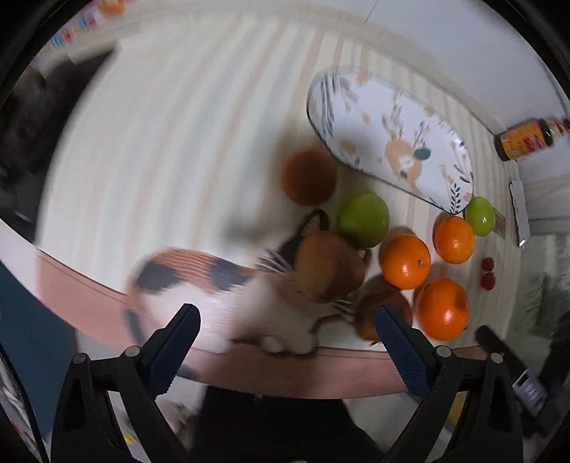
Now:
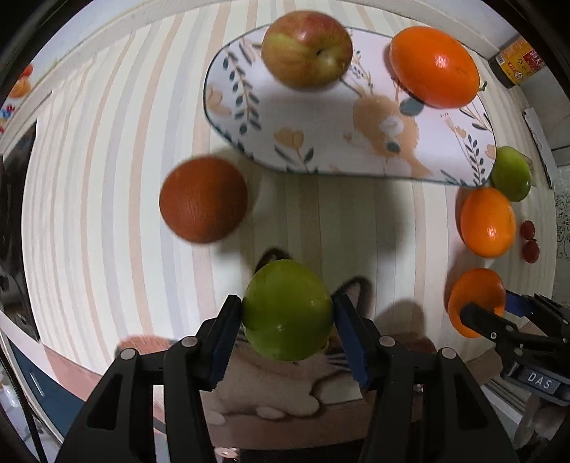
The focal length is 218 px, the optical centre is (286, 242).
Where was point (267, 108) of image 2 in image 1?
[338, 125]
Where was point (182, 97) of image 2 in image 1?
[280, 91]
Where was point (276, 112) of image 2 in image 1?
[343, 129]
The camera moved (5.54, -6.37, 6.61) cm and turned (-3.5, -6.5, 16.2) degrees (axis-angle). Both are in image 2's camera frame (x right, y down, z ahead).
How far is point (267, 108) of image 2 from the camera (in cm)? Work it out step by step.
Match in image 1: (338, 125)
Lens distortion: too large to triangulate
Estimated depth ≈ 13.9 cm
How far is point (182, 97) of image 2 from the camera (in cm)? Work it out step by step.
Match in image 1: (280, 91)
Lens distortion: too large to triangulate
Estimated depth ≈ 14.5 cm
